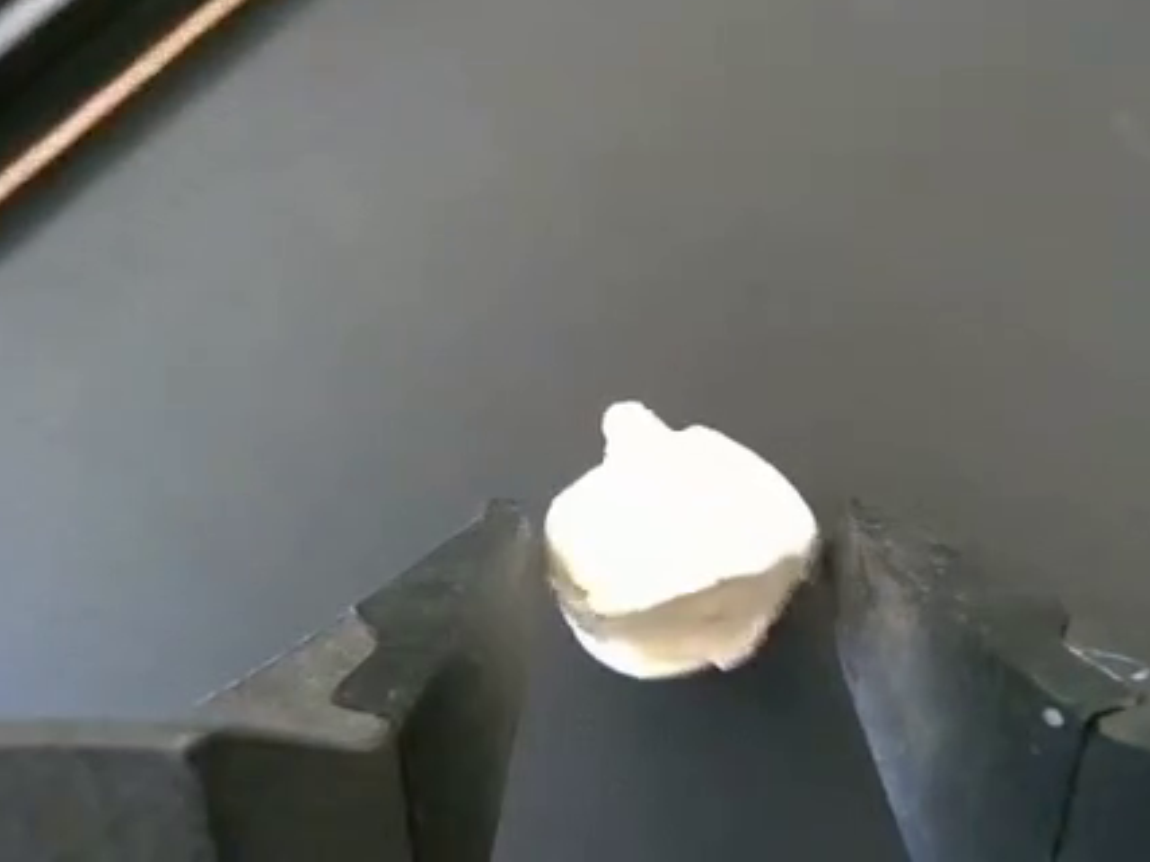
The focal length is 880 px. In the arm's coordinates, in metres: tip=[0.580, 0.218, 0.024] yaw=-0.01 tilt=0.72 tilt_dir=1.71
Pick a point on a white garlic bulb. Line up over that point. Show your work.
White garlic bulb: at (674, 577)
Going straight down, the gripper lands at: (683, 537)
Gap right in the picture ~ -0.001 m
Gap up in the picture ~ -0.005 m
Picture right, in the arm's axes = (cos(yaw), sin(yaw)) = (cos(-0.01), sin(-0.01)) = (1.000, -0.010)
Picture up, in the arm's axes = (-sin(yaw), cos(yaw)) = (0.010, 1.000)
Move = gap right * picture right + gap up * picture up = -0.001 * (1.000, -0.010) + (-0.005) * (0.010, 1.000) = (-0.001, -0.005) m
New position = tip + move = (0.580, 0.218) + (-0.001, -0.005) = (0.579, 0.213) m
Distance to move = sqrt((-0.001)**2 + (-0.005)**2) = 0.005 m
Lined up before moving (within 0.02 m)? 0.005 < 0.02, so yes
